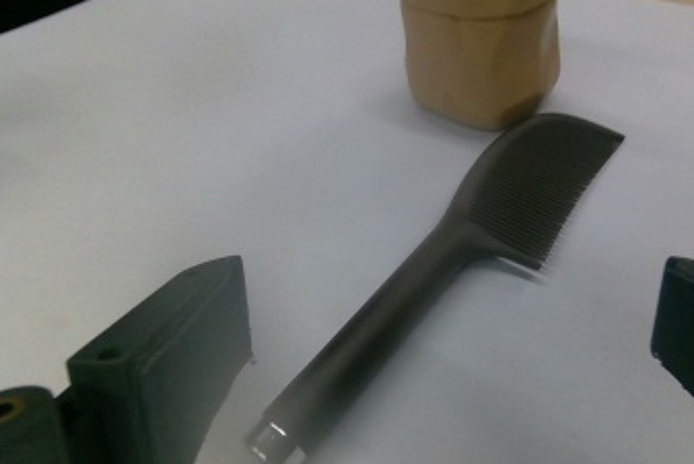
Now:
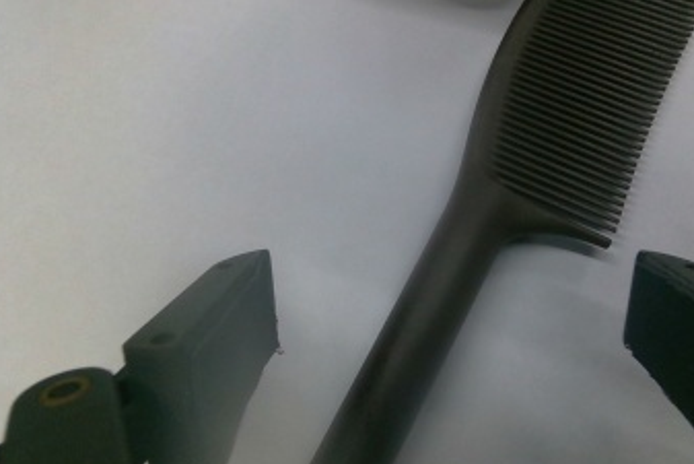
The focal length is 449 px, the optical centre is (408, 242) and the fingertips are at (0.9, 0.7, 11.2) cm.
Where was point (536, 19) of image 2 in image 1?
[507, 143]
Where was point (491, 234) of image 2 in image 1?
[456, 255]
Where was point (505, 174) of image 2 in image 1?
[478, 216]
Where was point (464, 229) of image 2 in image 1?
[437, 249]
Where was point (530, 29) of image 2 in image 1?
[502, 148]
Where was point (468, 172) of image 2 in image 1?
[451, 213]
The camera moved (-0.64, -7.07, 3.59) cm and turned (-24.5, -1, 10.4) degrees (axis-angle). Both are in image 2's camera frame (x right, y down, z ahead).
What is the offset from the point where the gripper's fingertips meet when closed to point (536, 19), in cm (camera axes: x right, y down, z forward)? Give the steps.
Match in image 1: (507, 143)
Lens distortion: small
Without the rotation = (507, 143) rotated by (24.5, 1, -10.4) degrees = (495, -119)
Parallax in y = -119 − 19 = -138 px
Pixels from centre = -119 − 242 = -361 px
Depth = (focal length × move down − pixels from centre × move ahead) / parallax = (449 × (-7.07) − (-361) × 3.59) / (-138) = (-3174.43 − (-1295.99)) / (-138) = -1878.44 / (-138) = 13.6 cm
Right of the camera = (x − centre x) × depth / focal length = (536 − 408) × 13.6 / 449 = 3.9 cm
Down from the camera = (y − centre y) × depth / focal length = (19 − 242) × 13.6 / 449 = -6.8 cm
From the fingertips = (right, down, depth) − fingertips = (3.9, -6.8, 13.6) − (0.9, 0.7, 11.2) = (3.0, -7.5, 2.4) cm
Between the fingers? no
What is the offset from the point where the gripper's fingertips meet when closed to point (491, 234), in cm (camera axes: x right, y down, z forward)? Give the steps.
Match in image 1: (456, 255)
Lens distortion: small
Without the rotation = (456, 255) rotated by (24.5, 1, -10.4) degrees = (452, 43)
Parallax in y = 43 − 234 = -191 px
Pixels from centre = 43 − 242 = -199 px
Depth = (focal length × move down − pixels from centre × move ahead) / parallax = (449 × (-7.07) − (-199) × 3.59) / (-191) = (-3174.43 − (-714.41)) / (-191) = -2460.02 / (-191) = 12.9 cm
Right of the camera = (x − centre x) × depth / focal length = (491 − 408) × 12.9 / 449 = 2.4 cm
Down from the camera = (y − centre y) × depth / focal length = (234 − 242) × 12.9 / 449 = -0.2 cm
From the fingertips = (right, down, depth) − fingertips = (2.4, -0.2, 12.9) − (0.9, 0.7, 11.2) = (1.5, -0.9, 1.7) cm
Between the fingers? no
